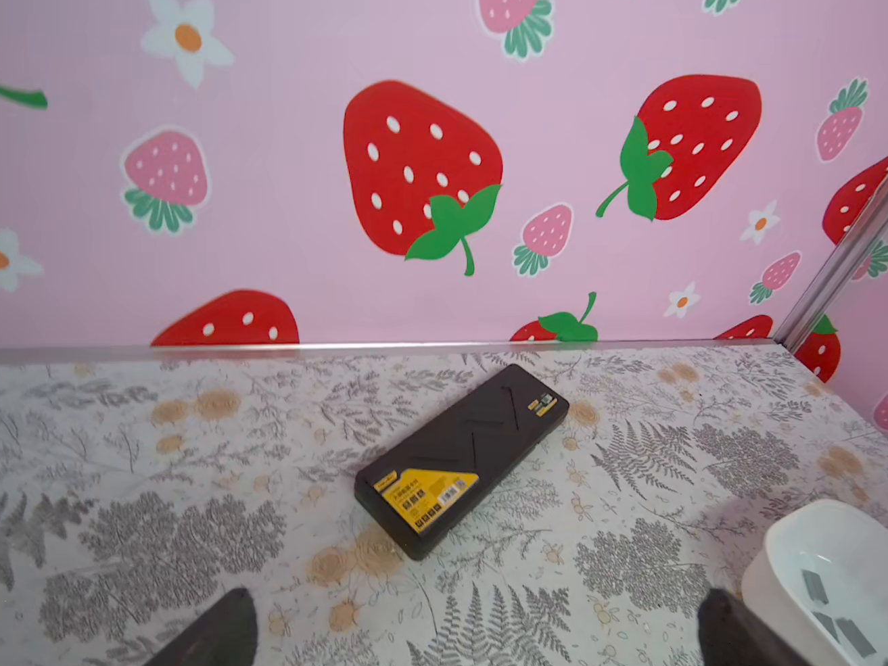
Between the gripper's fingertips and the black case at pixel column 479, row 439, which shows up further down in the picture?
the gripper's fingertips
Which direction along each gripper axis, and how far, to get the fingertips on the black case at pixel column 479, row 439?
3 mm right, then 194 mm down, then 316 mm forward
